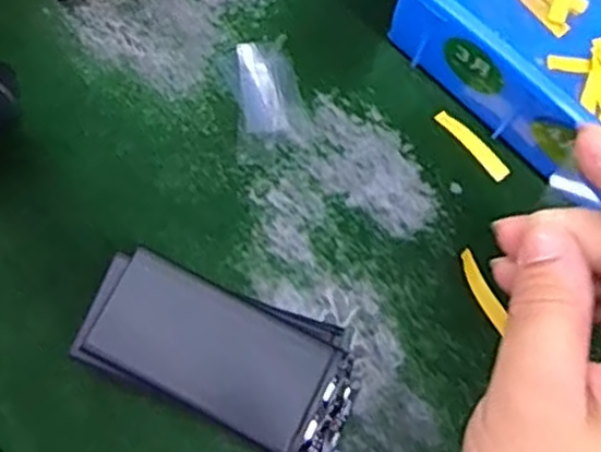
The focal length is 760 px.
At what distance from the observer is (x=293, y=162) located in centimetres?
33.0

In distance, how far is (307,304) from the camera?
31.7cm

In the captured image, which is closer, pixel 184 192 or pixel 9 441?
pixel 9 441

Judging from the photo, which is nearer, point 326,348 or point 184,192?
point 326,348

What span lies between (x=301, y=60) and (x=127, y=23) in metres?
0.08

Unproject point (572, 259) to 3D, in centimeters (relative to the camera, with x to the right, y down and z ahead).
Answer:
(7.4, 0.9, 21.5)

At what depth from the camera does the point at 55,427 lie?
295mm

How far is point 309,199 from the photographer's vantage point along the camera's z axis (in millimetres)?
327

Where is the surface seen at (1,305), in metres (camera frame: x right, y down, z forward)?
(-0.121, 0.032, 0.304)

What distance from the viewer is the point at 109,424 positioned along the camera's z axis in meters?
0.30

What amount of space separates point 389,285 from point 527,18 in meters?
0.14

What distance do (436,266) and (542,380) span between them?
130 millimetres

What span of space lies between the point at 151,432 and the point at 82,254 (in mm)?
77

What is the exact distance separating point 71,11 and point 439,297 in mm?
206

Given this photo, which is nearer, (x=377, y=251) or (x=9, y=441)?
(x=9, y=441)

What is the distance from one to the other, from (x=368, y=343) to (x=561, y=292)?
118 mm

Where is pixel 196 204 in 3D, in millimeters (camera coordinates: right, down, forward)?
(-44, -9, 321)

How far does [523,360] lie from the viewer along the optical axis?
7.98 inches

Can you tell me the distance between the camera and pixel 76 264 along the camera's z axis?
31.0 centimetres

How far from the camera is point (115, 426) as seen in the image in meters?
0.30

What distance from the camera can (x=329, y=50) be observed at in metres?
0.34
